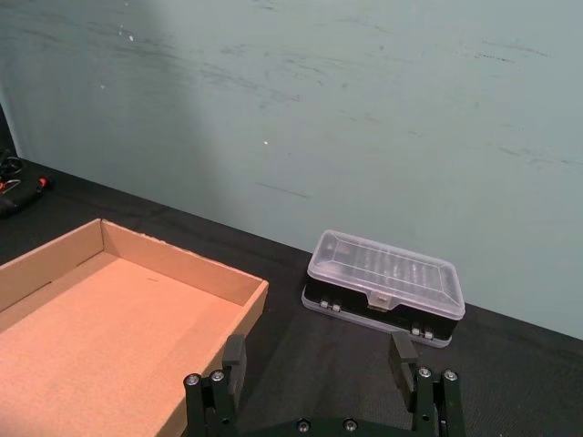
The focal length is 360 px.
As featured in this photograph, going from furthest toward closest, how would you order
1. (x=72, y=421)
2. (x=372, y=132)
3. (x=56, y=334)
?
(x=372, y=132) > (x=56, y=334) > (x=72, y=421)

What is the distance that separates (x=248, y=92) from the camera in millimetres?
682

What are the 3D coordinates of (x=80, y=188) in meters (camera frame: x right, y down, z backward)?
(-0.300, -0.043, -0.509)

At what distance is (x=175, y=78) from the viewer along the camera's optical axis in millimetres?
722

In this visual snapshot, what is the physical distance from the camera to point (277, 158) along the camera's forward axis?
0.717 metres

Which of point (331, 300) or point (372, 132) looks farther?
point (372, 132)

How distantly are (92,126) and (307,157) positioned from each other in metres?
0.534

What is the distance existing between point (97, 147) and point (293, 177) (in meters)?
0.507

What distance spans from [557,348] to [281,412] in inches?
12.38

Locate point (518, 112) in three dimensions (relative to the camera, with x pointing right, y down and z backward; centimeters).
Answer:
(35.1, -16.4, -54.6)

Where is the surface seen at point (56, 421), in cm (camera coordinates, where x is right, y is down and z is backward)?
(-15.3, 13.2, -23.2)

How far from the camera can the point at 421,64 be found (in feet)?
1.857

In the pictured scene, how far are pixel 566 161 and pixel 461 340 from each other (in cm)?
37.9

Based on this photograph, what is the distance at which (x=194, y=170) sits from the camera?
2.616ft

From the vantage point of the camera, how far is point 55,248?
0.335 meters

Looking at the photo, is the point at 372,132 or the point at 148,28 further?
the point at 148,28

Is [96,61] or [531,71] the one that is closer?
[531,71]

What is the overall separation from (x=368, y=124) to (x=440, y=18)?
0.615ft

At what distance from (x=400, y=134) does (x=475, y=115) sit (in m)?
0.119

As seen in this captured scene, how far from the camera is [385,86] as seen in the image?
1.958 ft

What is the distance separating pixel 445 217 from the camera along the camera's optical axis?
0.651 metres

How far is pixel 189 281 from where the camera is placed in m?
0.369

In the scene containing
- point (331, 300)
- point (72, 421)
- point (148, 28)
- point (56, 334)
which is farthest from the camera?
point (148, 28)
